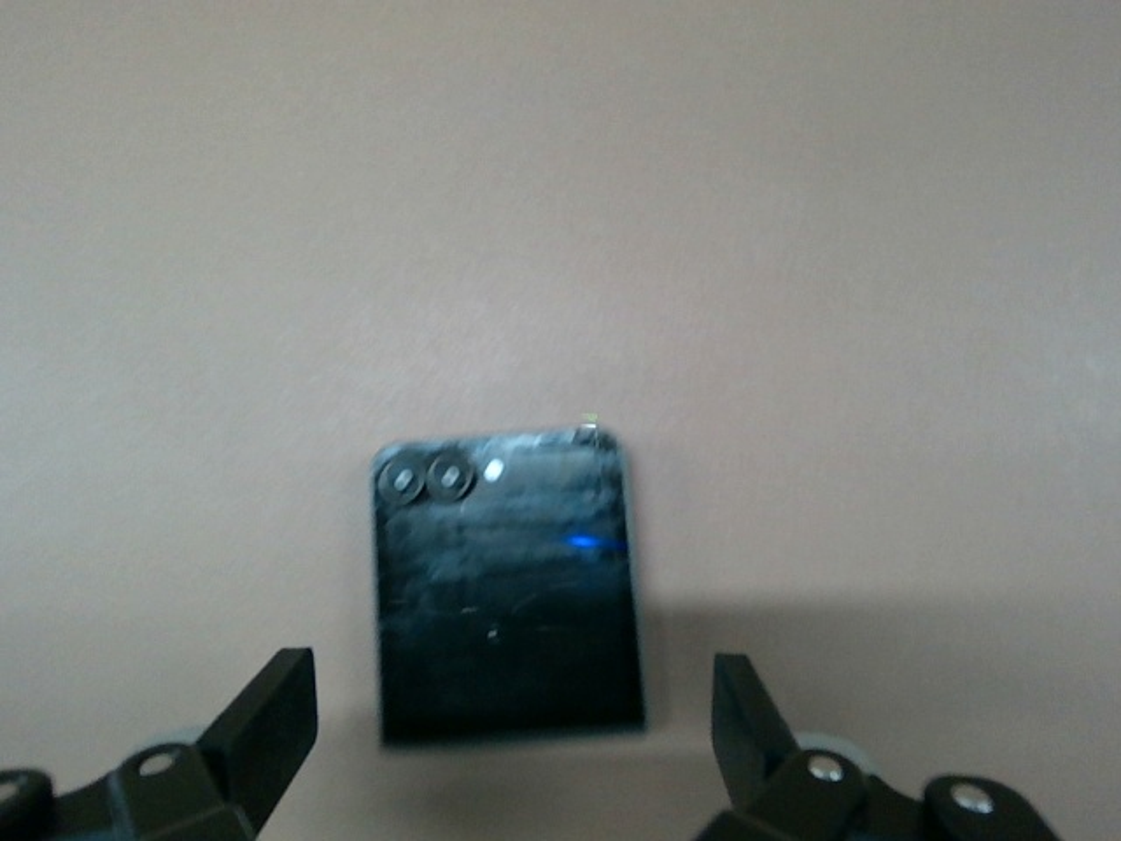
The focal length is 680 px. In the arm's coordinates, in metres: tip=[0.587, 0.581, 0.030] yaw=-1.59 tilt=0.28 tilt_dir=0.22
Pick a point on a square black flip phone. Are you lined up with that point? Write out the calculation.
Square black flip phone: pixel (508, 622)
Where the gripper would land: (530, 653)
Error right in the picture ≈ -0.006 m
Error up in the picture ≈ 0.008 m
Picture right, in the arm's axes = (cos(yaw), sin(yaw)) = (cos(-1.59), sin(-1.59)) = (-0.019, -1.000)
Picture up, in the arm's axes = (-sin(yaw), cos(yaw)) = (1.000, -0.019)
Move = error right · picture right + error up · picture up = -0.006 · (-0.019, -1.000) + 0.008 · (1.000, -0.019) = (0.008, 0.006) m
New position = tip + move = (0.587, 0.581) + (0.008, 0.006) = (0.595, 0.587) m
Length of the move = √(0.008² + 0.006²) = 0.010 m
Lined up (within 0.02 m)? 0.010 < 0.02, so yes
